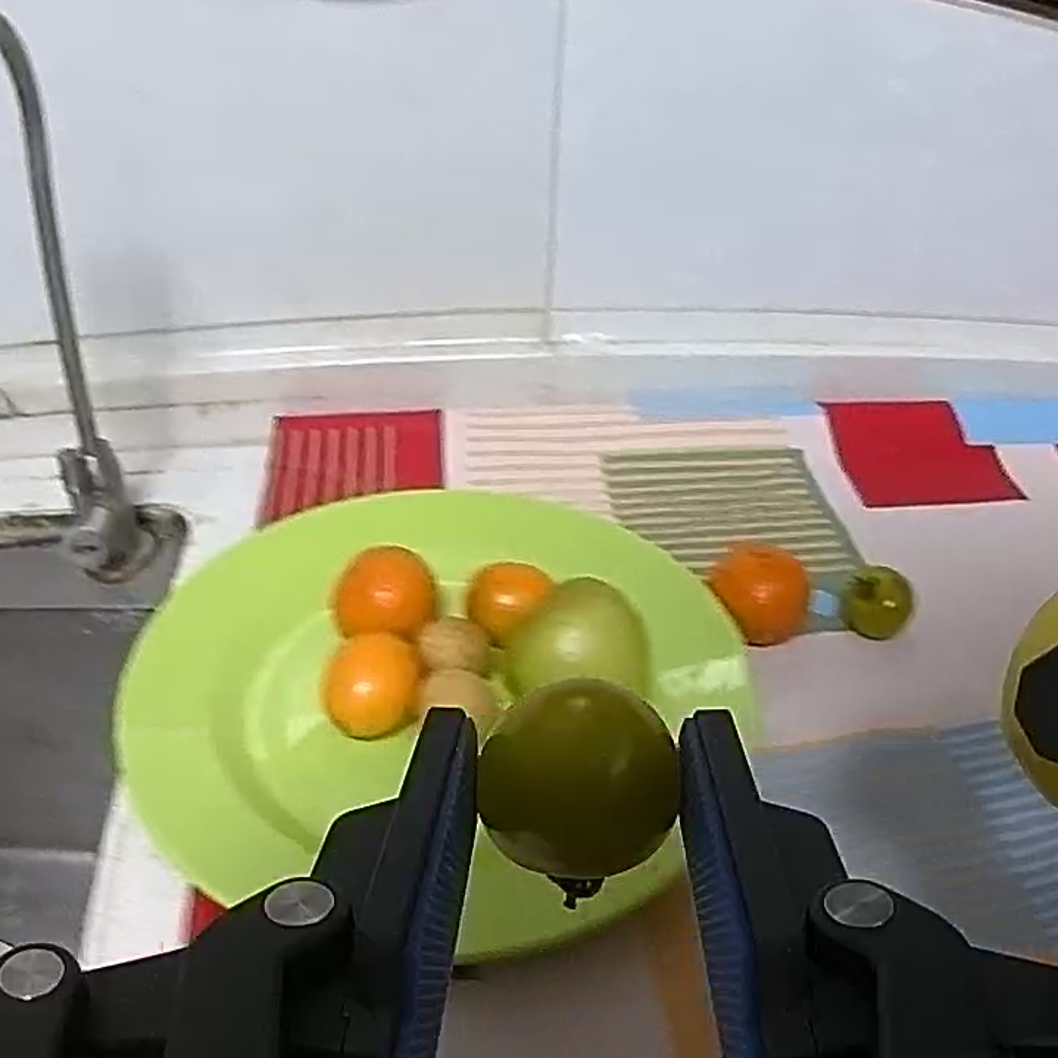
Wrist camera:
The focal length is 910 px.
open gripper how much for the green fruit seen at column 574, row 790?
Probably around 2.6 cm.
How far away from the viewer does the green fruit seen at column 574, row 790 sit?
I'd say 11.1 cm.
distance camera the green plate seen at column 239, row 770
Its depth is about 27.0 cm.
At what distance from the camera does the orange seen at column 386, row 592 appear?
Roughly 31.0 cm from the viewpoint.
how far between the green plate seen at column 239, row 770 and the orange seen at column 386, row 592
8.1 cm or so.
